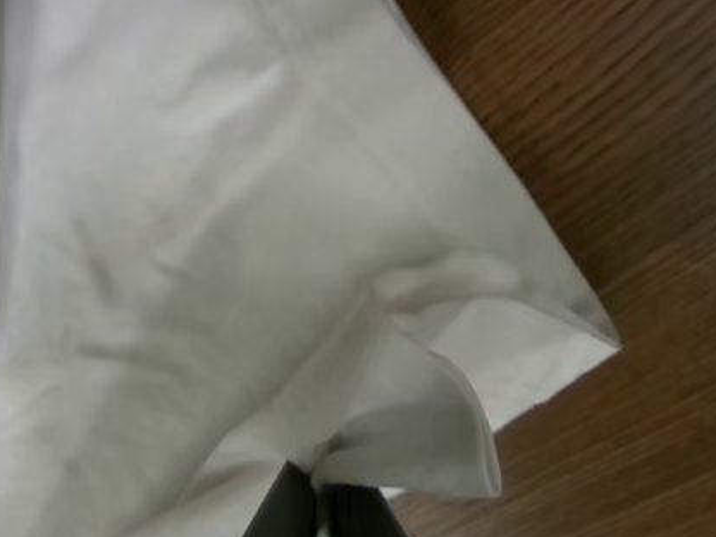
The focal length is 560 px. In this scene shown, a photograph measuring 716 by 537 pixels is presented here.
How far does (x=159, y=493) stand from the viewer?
0.192 m

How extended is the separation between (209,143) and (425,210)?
6.2 centimetres

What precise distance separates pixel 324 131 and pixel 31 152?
8.8cm

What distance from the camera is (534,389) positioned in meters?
0.165

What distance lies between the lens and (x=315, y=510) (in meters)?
0.076

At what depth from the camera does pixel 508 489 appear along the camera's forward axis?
0.178 m

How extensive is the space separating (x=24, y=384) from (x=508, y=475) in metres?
0.164

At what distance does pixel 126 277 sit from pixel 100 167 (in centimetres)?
3.4

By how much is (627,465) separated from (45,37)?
8.25 inches

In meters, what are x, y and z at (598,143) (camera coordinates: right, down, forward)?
(0.061, -0.032, 0.145)

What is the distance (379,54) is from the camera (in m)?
0.141

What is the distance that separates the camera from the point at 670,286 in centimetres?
15.4

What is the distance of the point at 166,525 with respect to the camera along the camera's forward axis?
195 millimetres

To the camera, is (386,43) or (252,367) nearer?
(386,43)

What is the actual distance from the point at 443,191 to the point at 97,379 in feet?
0.418

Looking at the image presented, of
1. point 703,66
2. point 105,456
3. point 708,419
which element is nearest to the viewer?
point 703,66

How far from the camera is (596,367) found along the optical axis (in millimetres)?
163

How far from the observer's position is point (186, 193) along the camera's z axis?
6.22 inches

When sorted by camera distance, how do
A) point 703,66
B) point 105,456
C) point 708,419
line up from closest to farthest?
1. point 703,66
2. point 708,419
3. point 105,456

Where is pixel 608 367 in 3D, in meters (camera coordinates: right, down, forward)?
(0.072, 0.029, 0.163)

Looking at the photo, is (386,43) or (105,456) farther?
(105,456)

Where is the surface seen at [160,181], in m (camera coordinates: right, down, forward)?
(-0.057, -0.025, 0.158)

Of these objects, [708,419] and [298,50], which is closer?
[298,50]
